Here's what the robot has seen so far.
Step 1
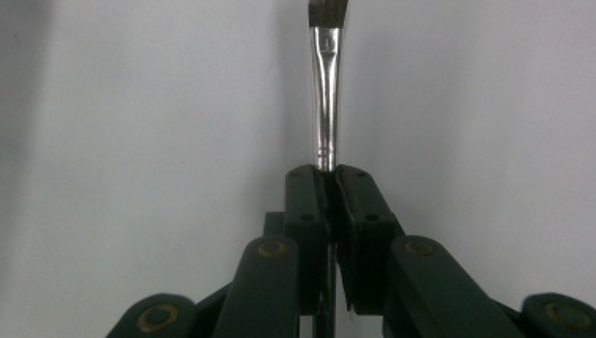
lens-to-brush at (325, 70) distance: 10 centimeters
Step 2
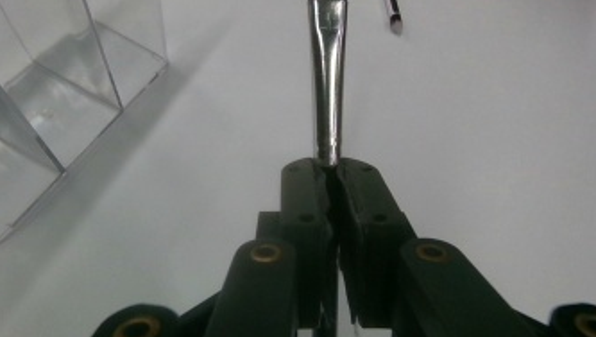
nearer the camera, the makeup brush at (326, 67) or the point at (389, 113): the makeup brush at (326, 67)
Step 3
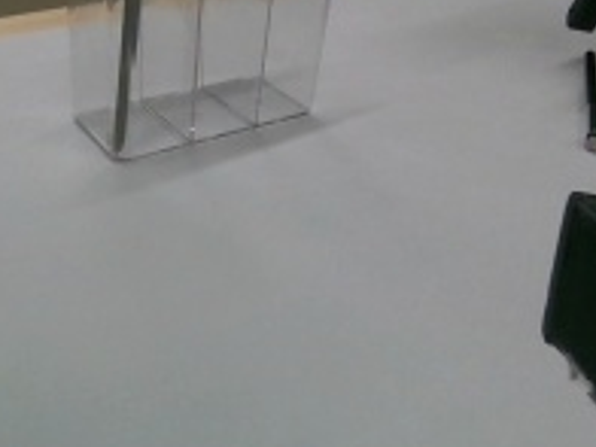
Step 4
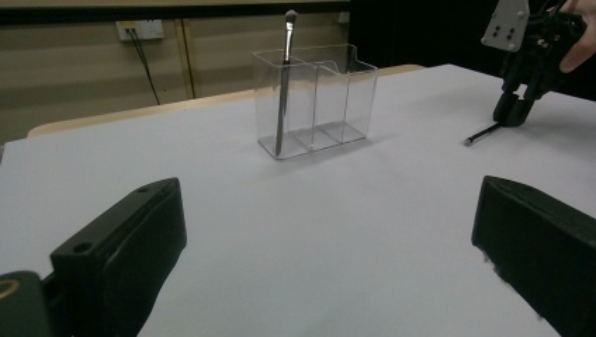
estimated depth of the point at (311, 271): 21 centimeters
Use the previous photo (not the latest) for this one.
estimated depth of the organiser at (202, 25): 30 centimeters
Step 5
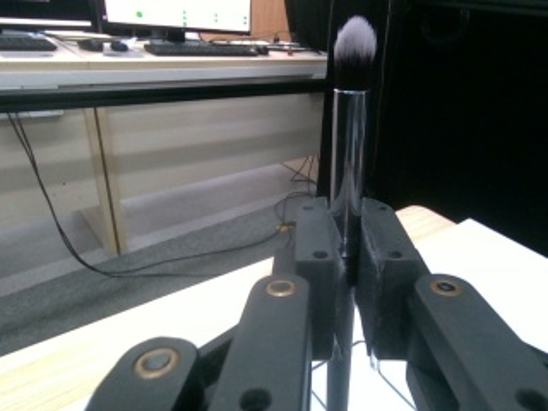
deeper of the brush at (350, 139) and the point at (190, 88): the point at (190, 88)
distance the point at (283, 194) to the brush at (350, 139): 199 centimeters
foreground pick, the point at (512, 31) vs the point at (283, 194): the point at (512, 31)
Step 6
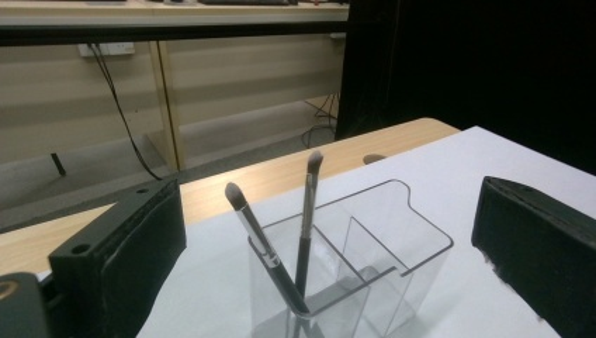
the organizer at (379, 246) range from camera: 21 centimeters
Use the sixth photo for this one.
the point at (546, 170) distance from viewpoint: 47 centimeters
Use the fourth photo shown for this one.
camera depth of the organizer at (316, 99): 31 centimeters
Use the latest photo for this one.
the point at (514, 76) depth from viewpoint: 99 centimeters
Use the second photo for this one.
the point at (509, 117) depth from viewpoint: 25 centimeters
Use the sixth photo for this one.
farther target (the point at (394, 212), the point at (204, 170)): the point at (204, 170)
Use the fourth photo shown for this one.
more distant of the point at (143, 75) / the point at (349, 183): the point at (143, 75)
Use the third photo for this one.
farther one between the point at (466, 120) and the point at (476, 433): the point at (466, 120)
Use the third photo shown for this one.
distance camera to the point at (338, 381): 23 centimeters
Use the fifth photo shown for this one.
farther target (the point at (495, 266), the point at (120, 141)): the point at (120, 141)
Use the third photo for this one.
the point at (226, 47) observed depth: 32 centimeters
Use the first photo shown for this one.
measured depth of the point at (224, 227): 11 centimeters
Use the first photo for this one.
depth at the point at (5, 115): 10 centimeters
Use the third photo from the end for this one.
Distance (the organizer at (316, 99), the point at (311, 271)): 17 centimeters
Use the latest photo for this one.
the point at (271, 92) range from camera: 162 centimeters
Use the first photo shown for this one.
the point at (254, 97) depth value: 11 centimeters
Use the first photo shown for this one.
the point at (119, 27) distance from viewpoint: 10 centimeters
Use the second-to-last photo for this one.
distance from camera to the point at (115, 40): 143 centimeters
